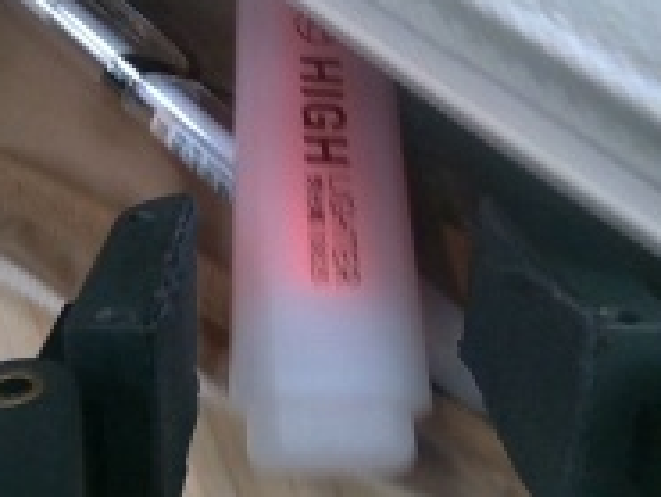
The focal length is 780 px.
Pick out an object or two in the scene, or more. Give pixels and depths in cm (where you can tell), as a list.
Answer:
- clear pen [80, 33]
- pink highlighter [319, 248]: 8.8 cm

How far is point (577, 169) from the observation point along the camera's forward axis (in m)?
0.078

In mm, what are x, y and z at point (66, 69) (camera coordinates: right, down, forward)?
(-48, -32, 136)

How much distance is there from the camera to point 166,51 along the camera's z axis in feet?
0.445

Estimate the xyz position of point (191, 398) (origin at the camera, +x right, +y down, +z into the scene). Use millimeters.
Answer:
(-15, 16, 85)

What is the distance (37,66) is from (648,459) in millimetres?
115

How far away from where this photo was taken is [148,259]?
0.078 meters

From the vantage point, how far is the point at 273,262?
87 millimetres

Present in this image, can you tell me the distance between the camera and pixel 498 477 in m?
0.125

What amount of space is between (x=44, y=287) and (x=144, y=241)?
5.6 centimetres

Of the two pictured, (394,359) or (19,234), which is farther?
(19,234)

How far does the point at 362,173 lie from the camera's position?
0.308 feet

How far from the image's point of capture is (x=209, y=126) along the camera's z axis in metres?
0.120

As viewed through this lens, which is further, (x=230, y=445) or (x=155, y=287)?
(x=230, y=445)

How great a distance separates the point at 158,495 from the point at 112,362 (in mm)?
13

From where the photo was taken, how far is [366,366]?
8.4cm

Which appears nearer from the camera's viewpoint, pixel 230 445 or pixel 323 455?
pixel 323 455
